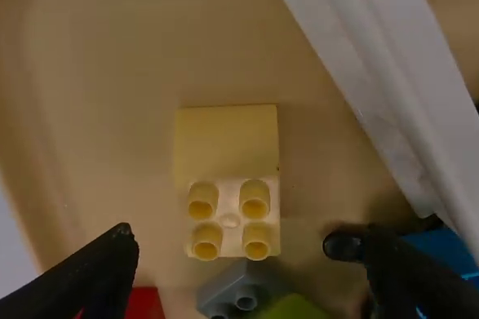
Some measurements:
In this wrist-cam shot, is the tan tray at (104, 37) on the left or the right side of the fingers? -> left
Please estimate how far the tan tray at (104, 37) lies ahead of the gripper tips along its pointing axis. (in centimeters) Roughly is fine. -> 3
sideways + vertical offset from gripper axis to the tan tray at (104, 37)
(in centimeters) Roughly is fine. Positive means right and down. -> -5, -5
